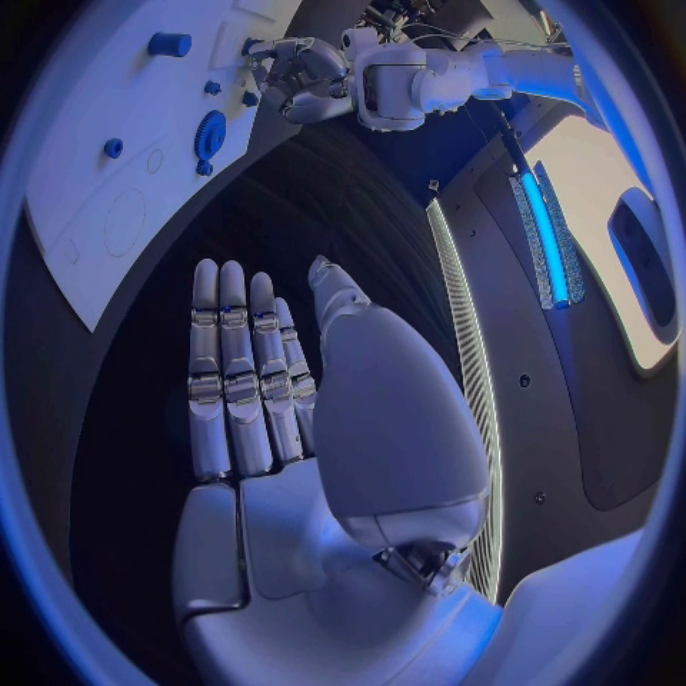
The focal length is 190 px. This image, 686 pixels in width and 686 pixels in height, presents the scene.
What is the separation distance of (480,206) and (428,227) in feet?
2.574

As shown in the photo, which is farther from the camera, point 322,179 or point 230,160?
point 322,179

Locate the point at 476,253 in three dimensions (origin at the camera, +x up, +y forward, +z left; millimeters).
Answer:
(741, 1616, -1441)

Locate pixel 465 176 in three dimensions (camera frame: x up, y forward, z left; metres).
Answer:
(2.002, 2.111, -1.916)

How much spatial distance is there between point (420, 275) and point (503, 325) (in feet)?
2.476

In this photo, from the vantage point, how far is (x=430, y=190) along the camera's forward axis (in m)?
2.630

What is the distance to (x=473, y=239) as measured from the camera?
170.3cm

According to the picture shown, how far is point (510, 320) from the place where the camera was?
1.119m

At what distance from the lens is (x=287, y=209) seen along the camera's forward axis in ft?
2.605

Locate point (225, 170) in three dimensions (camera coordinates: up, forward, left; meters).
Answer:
(0.272, 0.285, 0.221)

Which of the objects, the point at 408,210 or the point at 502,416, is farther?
the point at 408,210

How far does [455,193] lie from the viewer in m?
2.239

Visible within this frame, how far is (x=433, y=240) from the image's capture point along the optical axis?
7.432ft

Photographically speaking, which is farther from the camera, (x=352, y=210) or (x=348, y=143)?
(x=348, y=143)

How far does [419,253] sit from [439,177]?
1.901m

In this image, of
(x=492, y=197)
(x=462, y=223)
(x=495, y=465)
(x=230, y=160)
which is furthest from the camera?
(x=462, y=223)

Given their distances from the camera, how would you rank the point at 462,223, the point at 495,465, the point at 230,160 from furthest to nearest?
1. the point at 462,223
2. the point at 495,465
3. the point at 230,160

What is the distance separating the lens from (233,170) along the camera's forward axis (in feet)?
1.045

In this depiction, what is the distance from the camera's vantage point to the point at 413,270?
4.670 ft

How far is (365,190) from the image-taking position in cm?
145.9

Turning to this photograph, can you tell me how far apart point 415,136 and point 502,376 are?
2891 millimetres

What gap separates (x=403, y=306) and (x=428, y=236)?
5.121 feet

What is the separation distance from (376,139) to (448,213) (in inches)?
54.91
